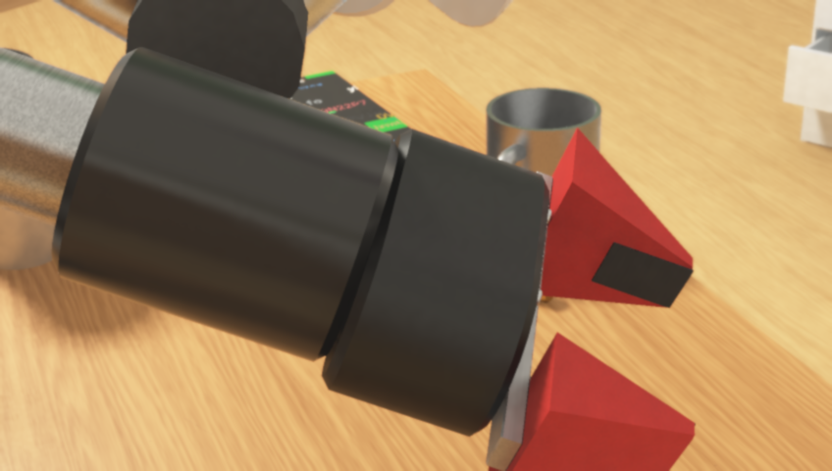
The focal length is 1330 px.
> If I'm looking through this camera, how far away is the spot at (x=625, y=353) (mm)? Roughly is fine. Just the number.
688
> If I'm looking through this camera, how far away is the spot at (x=143, y=153) (mm)? Roughly is fine. Just the number.
337
> If I'm looking through this camera, how far away is the spot at (x=222, y=427) (mm)? Roughly is fine. Just the number.
640
> If I'm looking through this camera, how far away is the spot at (x=242, y=107) (mm)? Roughly is fine. Just the number.
351
> If I'm looking through this camera, how far away is the spot at (x=148, y=242) (mm)? Roughly is fine. Just the number.
341
> If I'm looking through this camera, how far away is the spot at (x=475, y=117) (mm)? Roughly is fine. Just the number.
975
> Please tell me the depth of the spot at (x=663, y=209) as seen from the camera. Answer in mm. Roughly is fine. Just the number.
2522
